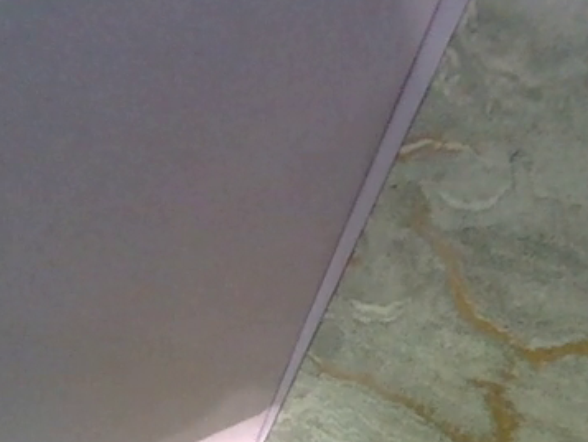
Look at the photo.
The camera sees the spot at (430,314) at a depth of 3.1 in.
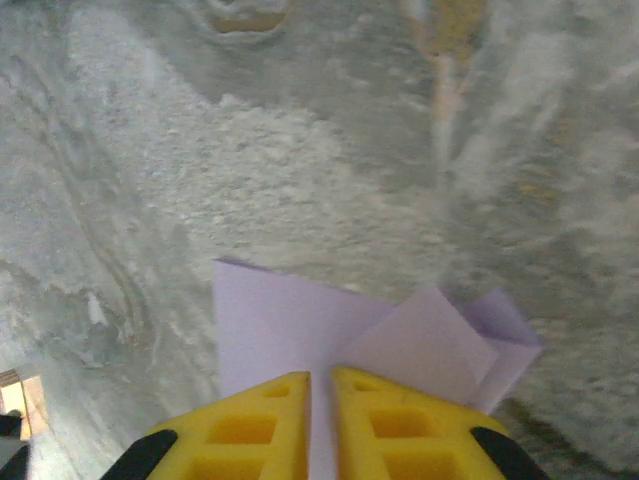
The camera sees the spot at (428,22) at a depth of 2.6 in.
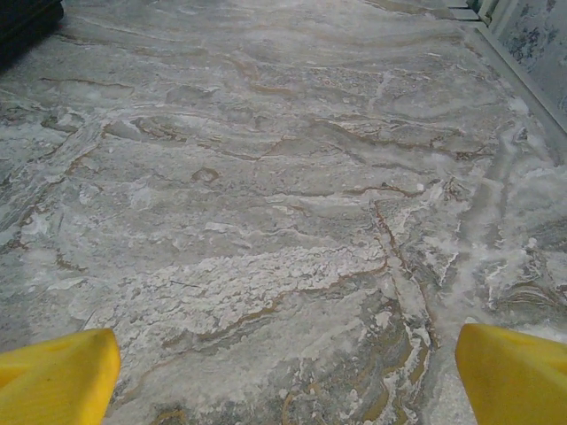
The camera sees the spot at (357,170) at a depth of 8.1 in.
